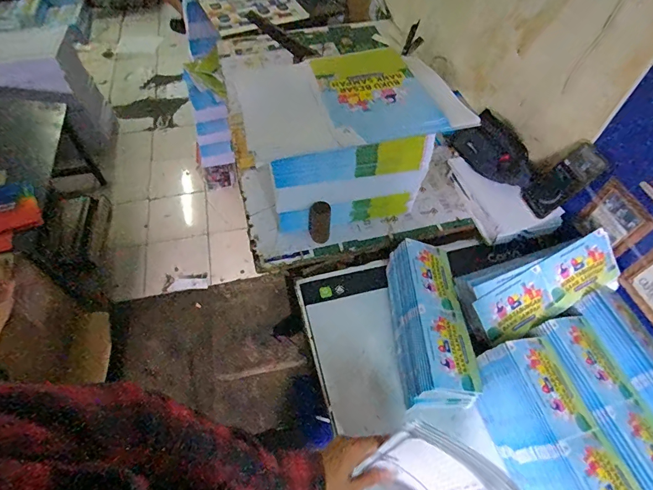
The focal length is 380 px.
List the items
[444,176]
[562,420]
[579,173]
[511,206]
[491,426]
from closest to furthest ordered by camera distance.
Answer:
[562,420], [491,426], [579,173], [511,206], [444,176]

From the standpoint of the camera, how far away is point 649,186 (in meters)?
0.675

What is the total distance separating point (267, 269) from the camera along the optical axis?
0.846 m

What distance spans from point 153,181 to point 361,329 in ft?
6.268

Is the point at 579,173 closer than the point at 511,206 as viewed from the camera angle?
Yes

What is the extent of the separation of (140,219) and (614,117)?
201.5cm

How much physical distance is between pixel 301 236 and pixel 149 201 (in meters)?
1.658

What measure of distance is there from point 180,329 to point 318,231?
1150 mm

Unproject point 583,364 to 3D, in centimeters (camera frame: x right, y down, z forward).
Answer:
(44.0, 20.5, 64.7)

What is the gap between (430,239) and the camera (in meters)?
0.922

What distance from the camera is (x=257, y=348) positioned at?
155.9cm

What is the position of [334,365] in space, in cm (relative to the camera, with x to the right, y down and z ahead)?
(1.6, 24.5, 76.8)

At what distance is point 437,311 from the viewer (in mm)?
718

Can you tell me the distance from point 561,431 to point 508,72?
880mm

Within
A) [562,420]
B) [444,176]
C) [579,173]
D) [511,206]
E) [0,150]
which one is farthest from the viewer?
[0,150]

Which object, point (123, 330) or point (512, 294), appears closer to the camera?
point (512, 294)

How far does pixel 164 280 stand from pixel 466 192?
145.2 centimetres

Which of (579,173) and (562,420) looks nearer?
(562,420)

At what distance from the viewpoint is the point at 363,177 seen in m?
0.791

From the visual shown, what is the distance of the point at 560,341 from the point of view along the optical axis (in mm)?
670

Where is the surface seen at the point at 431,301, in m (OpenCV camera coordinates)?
(0.201, 0.109, 0.726)

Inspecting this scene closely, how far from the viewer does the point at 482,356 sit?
2.216ft

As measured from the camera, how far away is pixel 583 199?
831 millimetres
